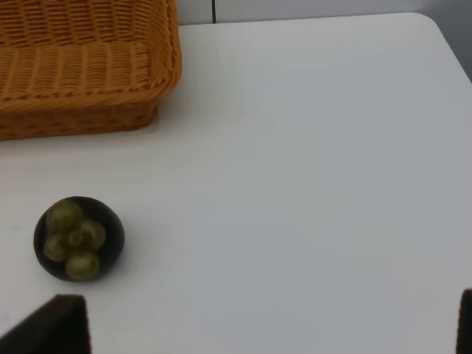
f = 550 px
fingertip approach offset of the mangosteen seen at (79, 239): 0.25 metres
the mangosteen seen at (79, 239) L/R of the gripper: left
